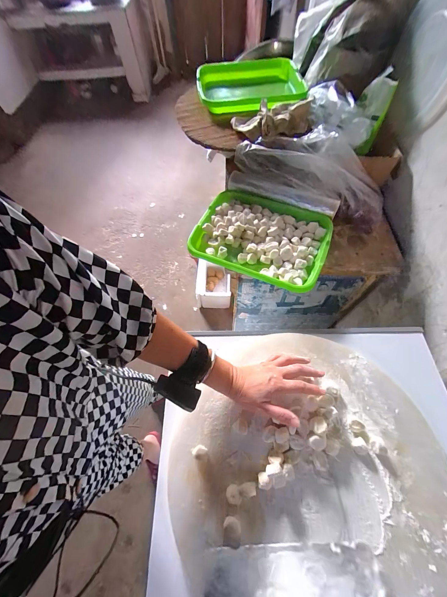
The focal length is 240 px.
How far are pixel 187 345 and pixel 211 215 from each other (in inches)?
15.00

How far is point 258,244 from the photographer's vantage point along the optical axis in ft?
1.90

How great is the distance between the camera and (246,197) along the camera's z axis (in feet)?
2.13

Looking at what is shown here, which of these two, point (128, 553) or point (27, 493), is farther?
point (128, 553)

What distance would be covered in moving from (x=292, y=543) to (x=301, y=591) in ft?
0.14

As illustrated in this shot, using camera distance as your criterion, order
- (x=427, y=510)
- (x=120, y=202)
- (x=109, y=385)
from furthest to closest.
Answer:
(x=120, y=202), (x=109, y=385), (x=427, y=510)

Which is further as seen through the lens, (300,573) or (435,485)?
(435,485)

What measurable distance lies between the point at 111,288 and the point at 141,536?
126.0 centimetres

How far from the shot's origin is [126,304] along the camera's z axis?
0.30 m

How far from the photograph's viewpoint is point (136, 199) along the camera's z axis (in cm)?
187.0

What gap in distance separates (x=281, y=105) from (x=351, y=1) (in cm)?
23.4

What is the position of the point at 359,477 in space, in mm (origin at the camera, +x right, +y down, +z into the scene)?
(214, 281, 378)

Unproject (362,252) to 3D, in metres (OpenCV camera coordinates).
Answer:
(0.345, -0.114, 0.593)

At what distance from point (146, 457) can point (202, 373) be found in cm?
90.5

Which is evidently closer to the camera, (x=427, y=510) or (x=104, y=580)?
(x=427, y=510)

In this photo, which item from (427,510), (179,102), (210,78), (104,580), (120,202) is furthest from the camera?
(120,202)

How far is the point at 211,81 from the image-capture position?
77.1cm

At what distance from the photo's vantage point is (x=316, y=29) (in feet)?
1.96

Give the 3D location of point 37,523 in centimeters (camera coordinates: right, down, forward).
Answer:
(-21.1, 25.4, 26.4)

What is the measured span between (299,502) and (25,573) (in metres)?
0.41

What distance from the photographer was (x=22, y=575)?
32.6cm

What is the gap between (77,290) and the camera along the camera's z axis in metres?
0.24

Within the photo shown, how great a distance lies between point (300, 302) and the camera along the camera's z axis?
80.2 cm
